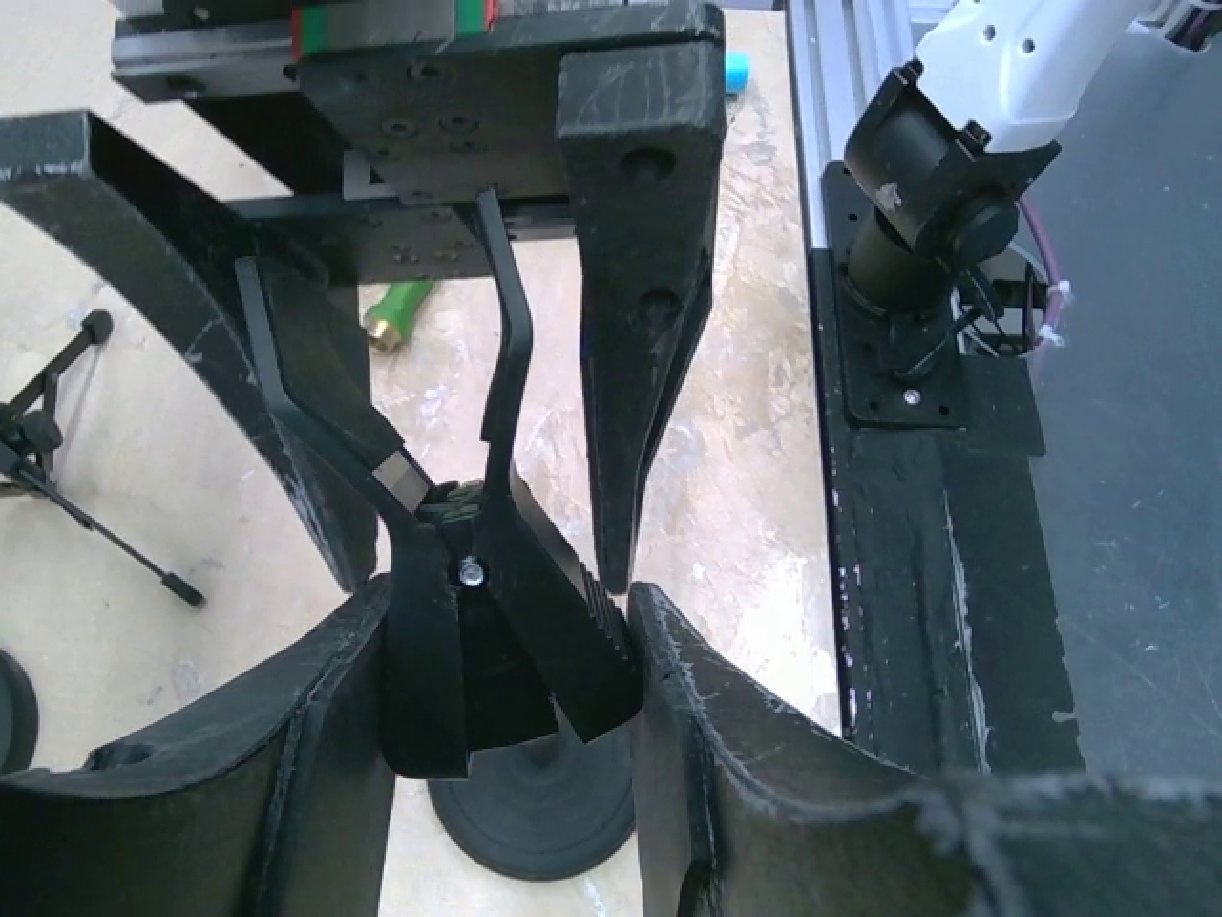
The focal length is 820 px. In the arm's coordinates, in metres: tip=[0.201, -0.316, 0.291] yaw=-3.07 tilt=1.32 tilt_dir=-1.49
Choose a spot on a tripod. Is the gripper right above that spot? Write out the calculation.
Tripod: pixel (2, 440)
Where the gripper would land: (520, 600)
Offset right in the image ≈ -0.268 m
Offset up in the image ≈ 0.147 m
Image right, in the arm's axes = (cos(yaw), sin(yaw)) = (cos(-3.07), sin(-3.07)) = (-0.997, -0.072)
Image up, in the arm's axes = (-sin(yaw), cos(yaw)) = (0.072, -0.997)
Move = offset right * image right + offset up * image up = -0.268 * (-0.997, -0.072) + 0.147 * (0.072, -0.997) = (0.278, -0.127) m
Goal = tip + move = (0.201, -0.316) + (0.278, -0.127) = (0.479, -0.443) m
Length of the move = sqrt(0.278^2 + (-0.127)^2) = 0.306 m
Lined up (within 0.02 m)? 0.306 >= 0.02, so no
